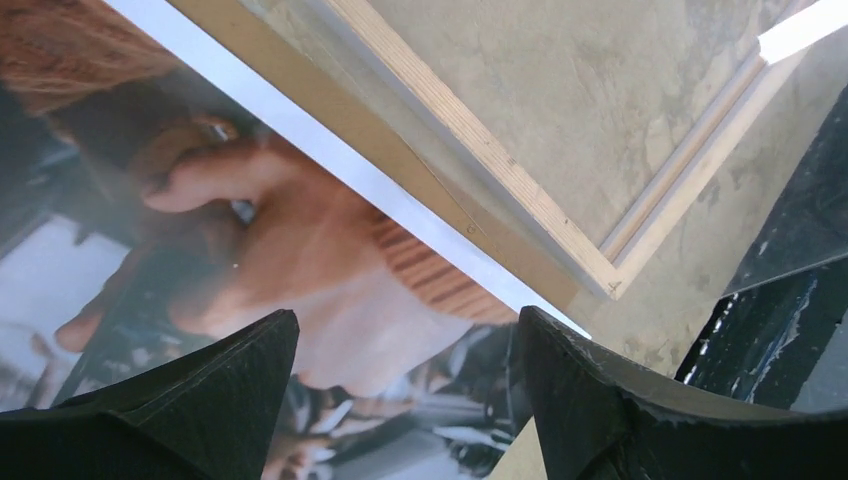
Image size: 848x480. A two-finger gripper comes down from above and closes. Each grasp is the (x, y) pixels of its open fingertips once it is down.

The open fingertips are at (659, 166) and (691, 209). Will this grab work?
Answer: Yes

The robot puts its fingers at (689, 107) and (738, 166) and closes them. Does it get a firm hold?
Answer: Yes

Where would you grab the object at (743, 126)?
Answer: [[687, 115], [723, 179]]

